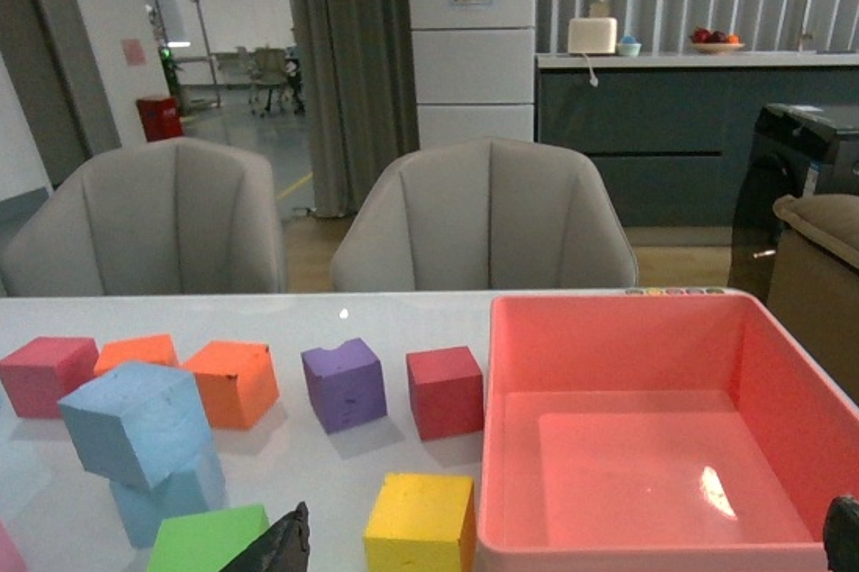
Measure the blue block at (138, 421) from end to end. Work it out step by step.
True size ≈ 8.3 cm
Endpoints: (113, 371), (166, 477)
Size in pixels = sqrt((166 - 113)^2 + (477 - 371)^2) = 119 px
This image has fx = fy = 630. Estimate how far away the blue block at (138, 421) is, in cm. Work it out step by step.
Distance from the camera = focal length * true size / size in pixels = 630 * 8.3 / 119 = 43.9 cm
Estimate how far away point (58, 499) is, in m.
0.510
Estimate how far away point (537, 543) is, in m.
0.458
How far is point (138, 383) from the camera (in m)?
0.424
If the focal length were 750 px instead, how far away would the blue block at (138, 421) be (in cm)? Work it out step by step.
Distance from the camera = focal length * true size / size in pixels = 750 * 8.3 / 119 = 52.3 cm
